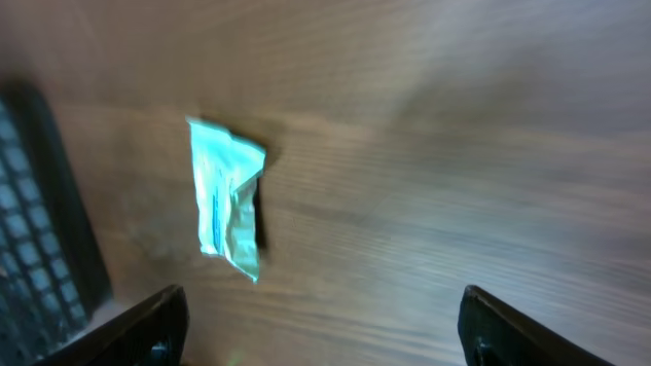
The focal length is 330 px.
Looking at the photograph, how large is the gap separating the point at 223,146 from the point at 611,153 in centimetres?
24.0

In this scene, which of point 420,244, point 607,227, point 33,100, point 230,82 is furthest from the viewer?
point 33,100

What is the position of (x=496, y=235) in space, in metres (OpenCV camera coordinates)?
(0.106, 0.033, 0.208)

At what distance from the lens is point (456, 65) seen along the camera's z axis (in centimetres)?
18.6

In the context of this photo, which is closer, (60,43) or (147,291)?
(60,43)

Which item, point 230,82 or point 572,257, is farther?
point 230,82

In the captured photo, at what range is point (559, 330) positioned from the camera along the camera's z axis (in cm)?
21.0

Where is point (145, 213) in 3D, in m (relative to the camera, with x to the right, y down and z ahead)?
(-0.207, 0.035, 0.380)

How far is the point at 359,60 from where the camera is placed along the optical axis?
21.0cm

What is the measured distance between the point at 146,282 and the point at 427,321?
36.1cm

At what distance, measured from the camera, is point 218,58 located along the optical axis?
25.9 centimetres

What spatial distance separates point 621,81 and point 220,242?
0.282m

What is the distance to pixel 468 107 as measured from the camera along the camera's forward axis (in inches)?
7.51

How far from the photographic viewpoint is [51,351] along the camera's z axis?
16.56 inches

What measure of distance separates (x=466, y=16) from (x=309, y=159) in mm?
136

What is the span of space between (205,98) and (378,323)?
237 millimetres

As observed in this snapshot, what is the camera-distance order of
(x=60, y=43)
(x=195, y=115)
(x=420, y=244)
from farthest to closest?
(x=60, y=43), (x=195, y=115), (x=420, y=244)

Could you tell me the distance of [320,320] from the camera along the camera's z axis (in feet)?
1.004

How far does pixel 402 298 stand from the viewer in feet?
0.841

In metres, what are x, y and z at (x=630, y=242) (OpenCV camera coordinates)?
(0.162, 0.031, 0.177)

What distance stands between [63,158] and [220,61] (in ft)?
1.008

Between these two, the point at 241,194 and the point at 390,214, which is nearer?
the point at 390,214

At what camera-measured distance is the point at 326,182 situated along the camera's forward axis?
25.2 centimetres
